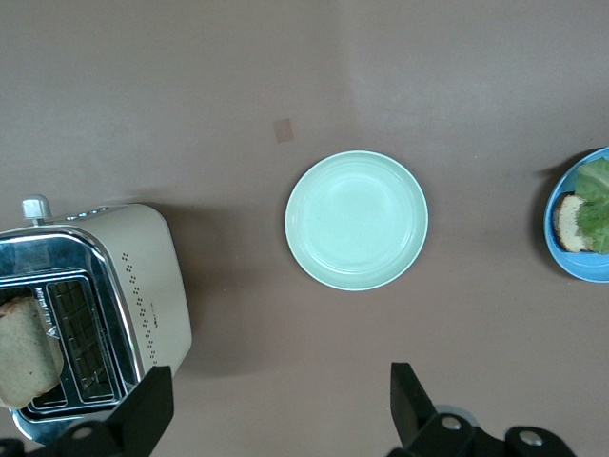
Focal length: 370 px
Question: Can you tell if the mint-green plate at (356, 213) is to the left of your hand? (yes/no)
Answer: No

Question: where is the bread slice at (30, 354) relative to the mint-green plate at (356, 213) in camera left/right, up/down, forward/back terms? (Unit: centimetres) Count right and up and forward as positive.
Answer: (-35.3, -15.2, -15.2)

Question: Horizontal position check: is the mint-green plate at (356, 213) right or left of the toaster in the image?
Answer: right

